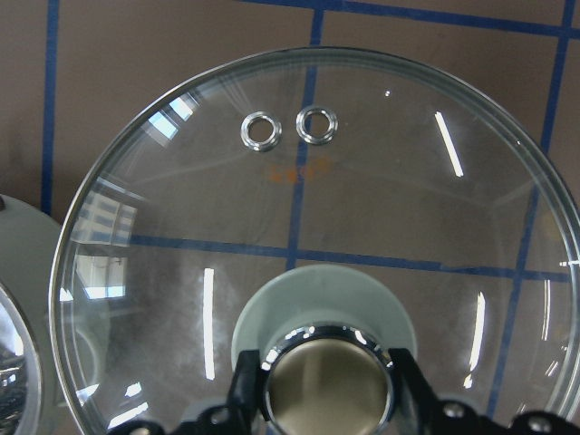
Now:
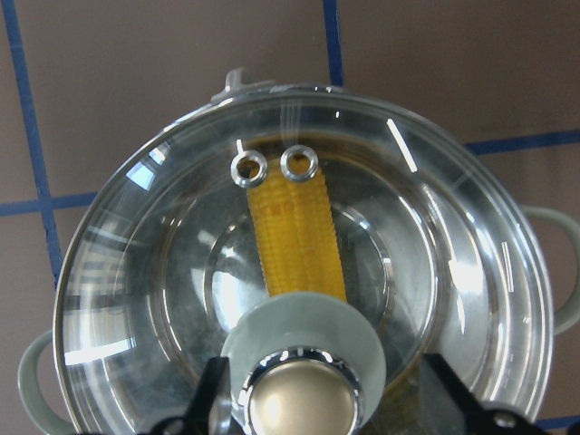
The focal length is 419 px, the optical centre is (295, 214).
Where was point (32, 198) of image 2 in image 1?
out of view
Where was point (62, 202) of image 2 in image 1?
out of view
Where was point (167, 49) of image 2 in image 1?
out of view
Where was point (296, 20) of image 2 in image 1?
[19, 118]
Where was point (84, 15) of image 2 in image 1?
out of view
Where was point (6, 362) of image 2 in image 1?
out of view
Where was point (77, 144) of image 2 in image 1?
out of view
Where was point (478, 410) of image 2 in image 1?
on the gripper
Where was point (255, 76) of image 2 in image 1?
out of view
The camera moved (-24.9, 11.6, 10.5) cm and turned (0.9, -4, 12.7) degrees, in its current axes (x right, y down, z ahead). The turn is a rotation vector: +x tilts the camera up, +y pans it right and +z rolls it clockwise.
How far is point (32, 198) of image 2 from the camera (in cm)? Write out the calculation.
Match in image 1: out of view, so can't triangulate
Estimated depth ~ 33.1 cm
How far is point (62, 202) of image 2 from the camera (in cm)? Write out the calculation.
Match in image 1: out of view, so can't triangulate
Estimated depth ~ 33.1 cm
